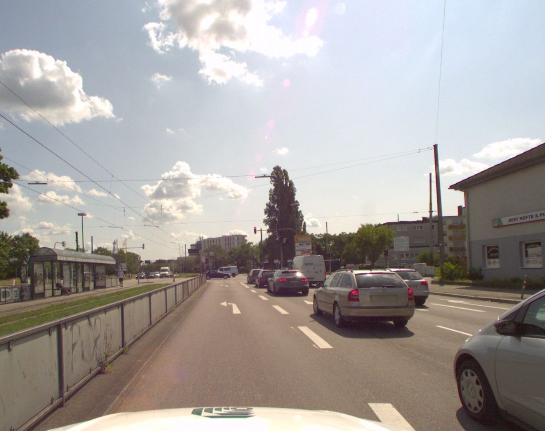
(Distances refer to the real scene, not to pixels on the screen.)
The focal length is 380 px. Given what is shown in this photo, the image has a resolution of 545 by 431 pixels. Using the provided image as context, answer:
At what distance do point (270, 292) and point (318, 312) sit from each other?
34.6 ft

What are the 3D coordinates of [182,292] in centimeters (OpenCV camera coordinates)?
(-407, 338, 1602)

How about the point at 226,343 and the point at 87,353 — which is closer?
the point at 87,353

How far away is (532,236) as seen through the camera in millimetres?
22979

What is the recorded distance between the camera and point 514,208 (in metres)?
24.3

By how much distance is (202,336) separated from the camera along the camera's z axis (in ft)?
26.8

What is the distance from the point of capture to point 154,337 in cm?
752

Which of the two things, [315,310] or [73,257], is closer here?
[315,310]

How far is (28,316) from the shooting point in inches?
505

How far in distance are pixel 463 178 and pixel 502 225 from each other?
4915mm

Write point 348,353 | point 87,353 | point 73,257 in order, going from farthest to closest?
point 73,257
point 348,353
point 87,353

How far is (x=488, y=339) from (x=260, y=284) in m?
26.5

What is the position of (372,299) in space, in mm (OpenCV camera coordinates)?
(2222, 1966, 8973)

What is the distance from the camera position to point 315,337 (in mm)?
8198

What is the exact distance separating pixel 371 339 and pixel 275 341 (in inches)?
78.7

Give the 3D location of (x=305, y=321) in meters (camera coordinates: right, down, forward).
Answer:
(0.85, 2.94, 10.45)

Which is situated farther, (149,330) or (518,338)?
(149,330)

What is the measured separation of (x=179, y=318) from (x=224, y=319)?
1330 mm

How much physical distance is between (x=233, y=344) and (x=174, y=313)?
4799 mm

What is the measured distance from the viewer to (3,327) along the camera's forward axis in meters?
9.62

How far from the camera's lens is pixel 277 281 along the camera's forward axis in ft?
69.9

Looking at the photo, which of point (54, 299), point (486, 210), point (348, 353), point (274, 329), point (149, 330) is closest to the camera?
point (348, 353)

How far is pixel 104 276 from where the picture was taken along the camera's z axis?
3220 cm
